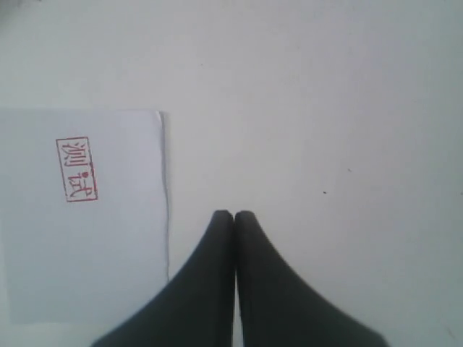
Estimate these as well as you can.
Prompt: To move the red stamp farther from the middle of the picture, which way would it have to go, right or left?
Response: left

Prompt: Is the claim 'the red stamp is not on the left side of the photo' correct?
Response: no

